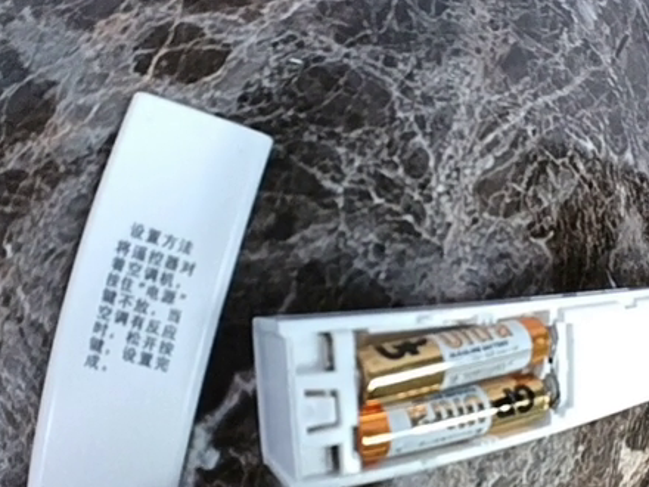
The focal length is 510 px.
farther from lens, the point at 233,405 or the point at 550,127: point at 550,127
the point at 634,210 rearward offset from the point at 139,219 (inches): 2.1
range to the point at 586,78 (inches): 5.5
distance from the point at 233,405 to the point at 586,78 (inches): 5.4
